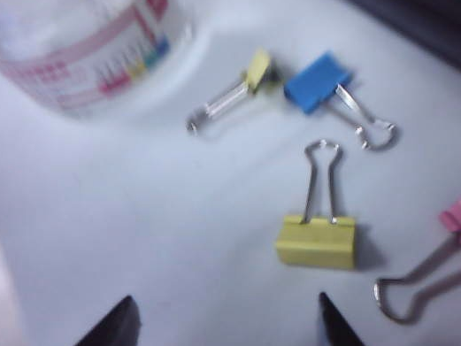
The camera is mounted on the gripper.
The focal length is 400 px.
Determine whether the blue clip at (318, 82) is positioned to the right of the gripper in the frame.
Yes

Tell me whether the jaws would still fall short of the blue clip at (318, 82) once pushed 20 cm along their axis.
No

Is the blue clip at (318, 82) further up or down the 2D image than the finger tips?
Up

